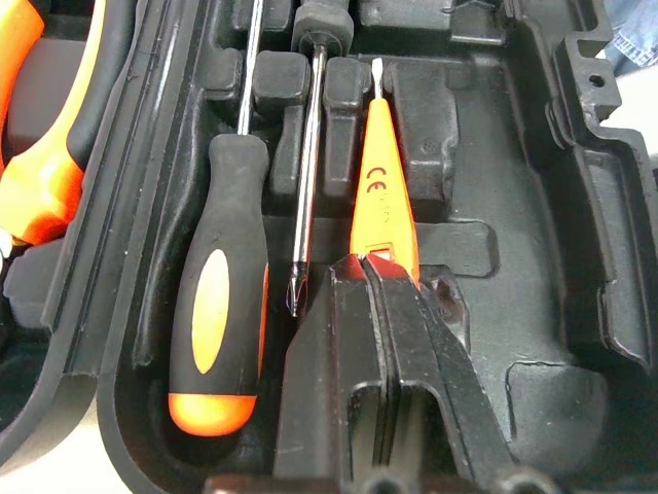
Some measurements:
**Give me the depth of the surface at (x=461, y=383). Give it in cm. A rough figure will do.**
6 centimeters.

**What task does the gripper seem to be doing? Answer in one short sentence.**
It seems to be picking up or putting away an orange tool in the case.

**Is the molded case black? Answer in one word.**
Yes

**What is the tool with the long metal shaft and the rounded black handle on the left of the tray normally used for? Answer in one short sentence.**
It is normally used for turning screws.

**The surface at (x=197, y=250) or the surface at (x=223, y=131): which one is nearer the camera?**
The surface at (x=197, y=250).

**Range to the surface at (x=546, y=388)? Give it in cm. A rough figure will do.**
11 centimeters.

